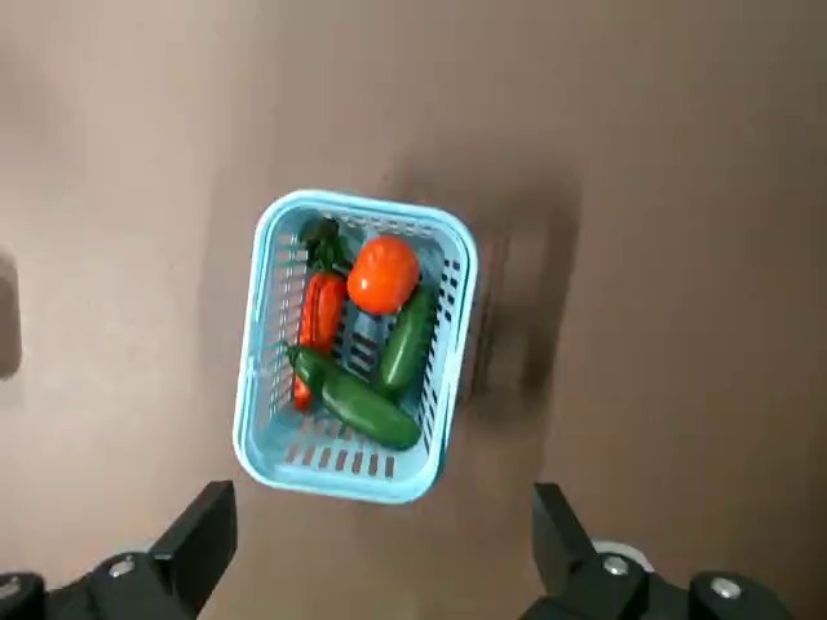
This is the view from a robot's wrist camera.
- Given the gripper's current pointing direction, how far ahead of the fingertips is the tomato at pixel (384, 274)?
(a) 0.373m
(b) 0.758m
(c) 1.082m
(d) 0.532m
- a
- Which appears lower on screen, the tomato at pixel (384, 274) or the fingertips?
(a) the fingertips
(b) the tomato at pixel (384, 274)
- a
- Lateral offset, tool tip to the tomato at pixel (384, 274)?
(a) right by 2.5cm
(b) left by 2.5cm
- b
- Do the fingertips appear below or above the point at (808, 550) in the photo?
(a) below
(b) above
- b
